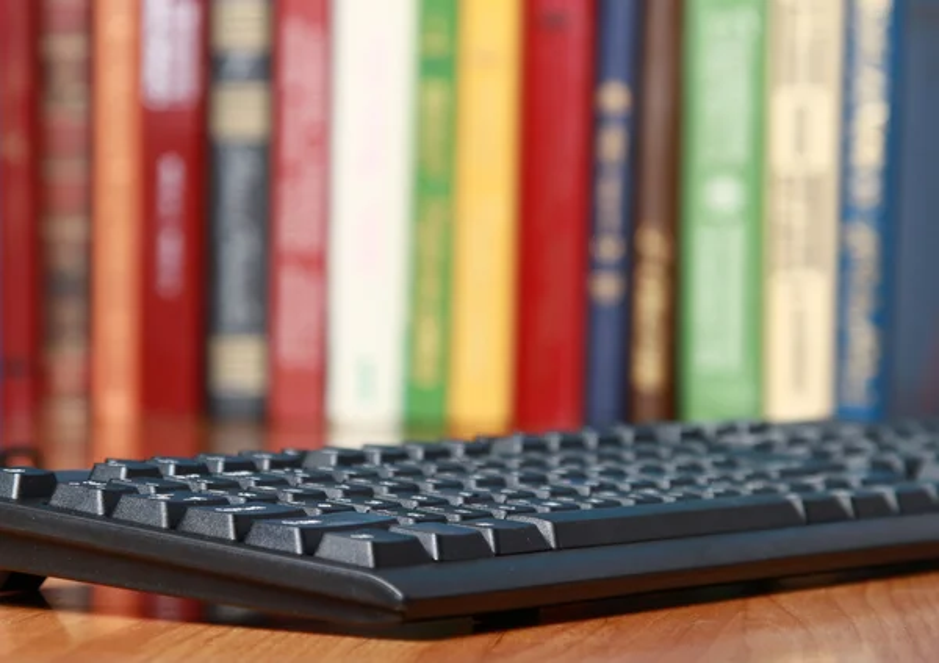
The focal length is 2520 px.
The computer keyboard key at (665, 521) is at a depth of 72.7 centimetres.
